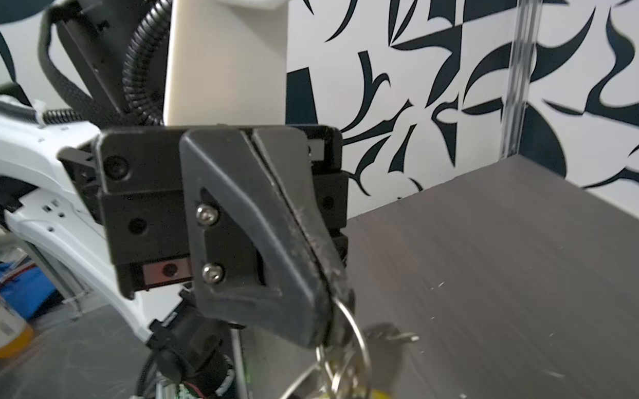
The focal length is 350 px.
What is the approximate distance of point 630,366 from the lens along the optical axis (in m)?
0.40

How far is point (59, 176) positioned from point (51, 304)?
1.860ft

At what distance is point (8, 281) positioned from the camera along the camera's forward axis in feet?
2.49

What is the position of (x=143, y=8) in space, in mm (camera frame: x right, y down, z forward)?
(-89, -90, 184)

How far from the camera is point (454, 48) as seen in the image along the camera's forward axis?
731 millimetres

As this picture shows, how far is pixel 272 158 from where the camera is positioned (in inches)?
4.70

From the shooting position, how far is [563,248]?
0.57 m

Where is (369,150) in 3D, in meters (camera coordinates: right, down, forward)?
(0.113, -0.101, 0.778)

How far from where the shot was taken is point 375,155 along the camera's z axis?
788 millimetres

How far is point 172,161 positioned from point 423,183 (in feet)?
2.64

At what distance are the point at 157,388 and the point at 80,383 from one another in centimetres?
14.4

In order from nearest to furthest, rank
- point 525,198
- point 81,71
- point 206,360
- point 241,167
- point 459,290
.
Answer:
point 241,167 → point 81,71 → point 206,360 → point 459,290 → point 525,198

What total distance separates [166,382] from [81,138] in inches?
12.27

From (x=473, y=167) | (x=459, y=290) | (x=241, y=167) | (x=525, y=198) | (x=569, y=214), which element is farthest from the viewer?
(x=473, y=167)

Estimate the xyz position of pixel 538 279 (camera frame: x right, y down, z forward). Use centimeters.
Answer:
(34.6, 12.0, 52.6)

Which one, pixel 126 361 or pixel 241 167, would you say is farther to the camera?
pixel 126 361

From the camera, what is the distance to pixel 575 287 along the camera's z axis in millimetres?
502

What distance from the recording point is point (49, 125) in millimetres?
296

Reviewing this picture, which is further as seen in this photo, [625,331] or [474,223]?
[474,223]

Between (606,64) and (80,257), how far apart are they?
0.86 metres

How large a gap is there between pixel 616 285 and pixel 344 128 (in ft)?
1.73

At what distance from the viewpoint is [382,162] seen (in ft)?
2.63

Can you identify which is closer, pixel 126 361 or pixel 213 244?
pixel 213 244
